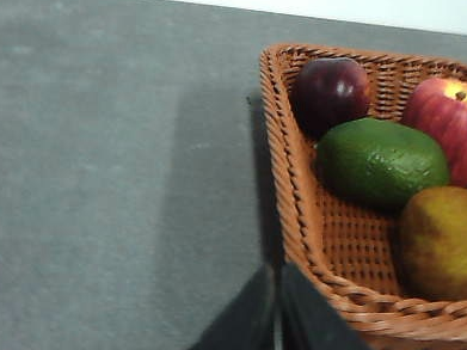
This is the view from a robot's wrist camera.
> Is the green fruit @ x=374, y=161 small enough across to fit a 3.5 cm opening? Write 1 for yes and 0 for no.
0
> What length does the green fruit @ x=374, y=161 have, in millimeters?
82 mm
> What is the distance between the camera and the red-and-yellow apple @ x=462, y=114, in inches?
13.9 in
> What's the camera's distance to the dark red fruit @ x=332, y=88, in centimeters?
39.4 cm
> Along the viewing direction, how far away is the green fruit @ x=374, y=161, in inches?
12.8 in
